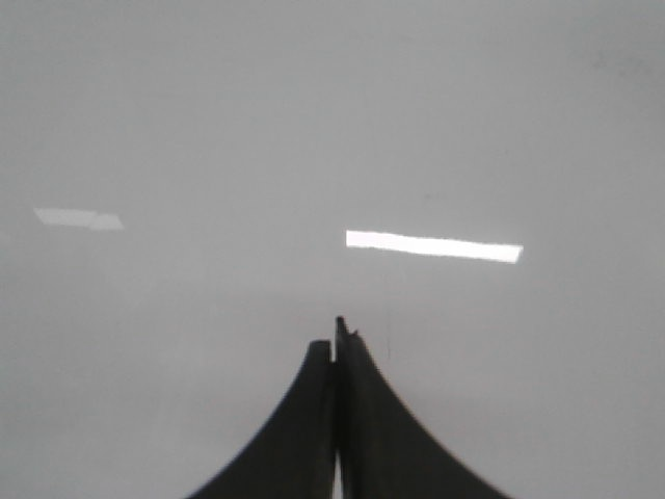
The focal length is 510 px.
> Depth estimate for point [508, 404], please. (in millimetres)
314 mm
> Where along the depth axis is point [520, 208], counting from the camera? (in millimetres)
323 mm
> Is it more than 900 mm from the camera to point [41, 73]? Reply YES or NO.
NO
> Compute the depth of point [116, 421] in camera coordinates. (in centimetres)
34.0 cm
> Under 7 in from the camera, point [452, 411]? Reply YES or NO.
NO
